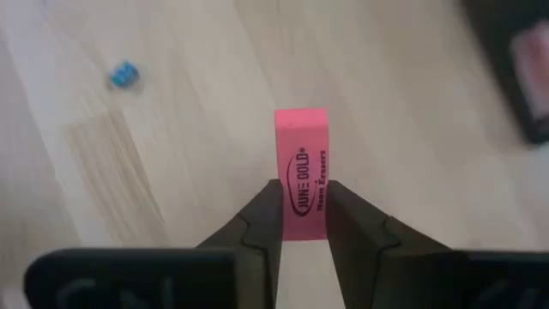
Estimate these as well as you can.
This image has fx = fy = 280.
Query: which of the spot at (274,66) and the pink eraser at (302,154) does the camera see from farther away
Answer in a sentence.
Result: The spot at (274,66) is farther.
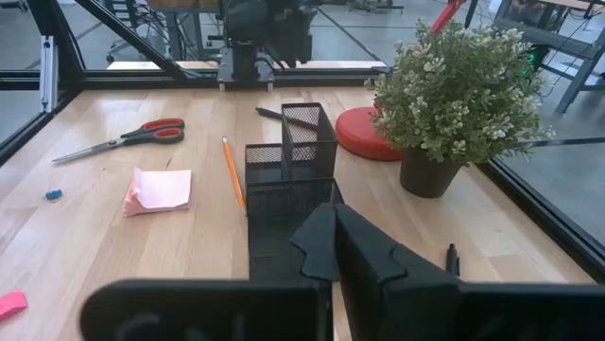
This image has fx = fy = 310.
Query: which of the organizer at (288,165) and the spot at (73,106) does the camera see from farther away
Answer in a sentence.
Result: The spot at (73,106) is farther.
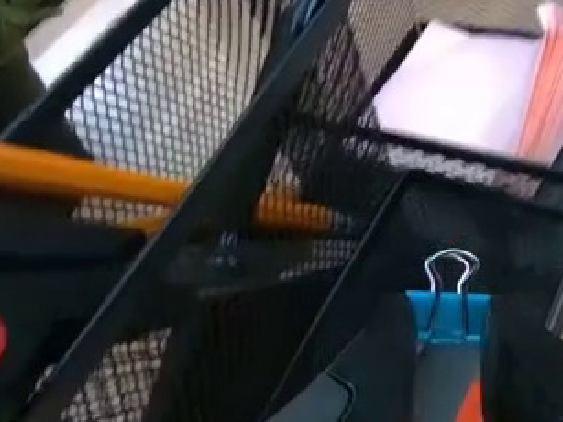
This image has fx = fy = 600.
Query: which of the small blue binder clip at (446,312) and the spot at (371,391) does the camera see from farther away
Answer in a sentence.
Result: The small blue binder clip at (446,312) is farther.
